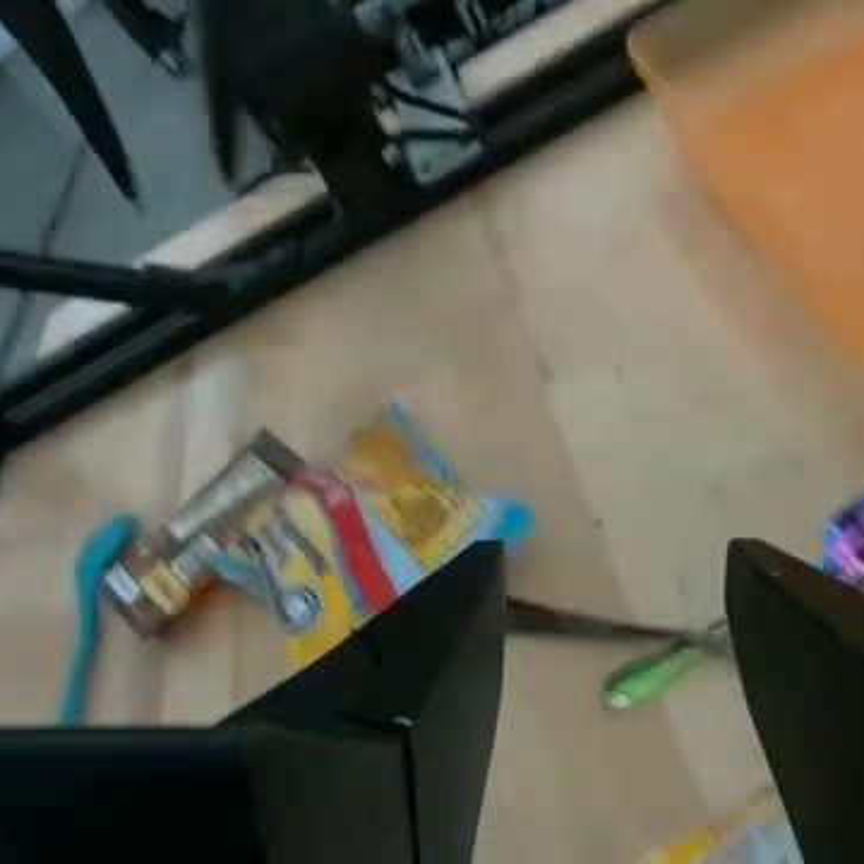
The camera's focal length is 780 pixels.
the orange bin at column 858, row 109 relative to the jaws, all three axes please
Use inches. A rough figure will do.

6 inches right; 3 inches up; 14 inches forward.

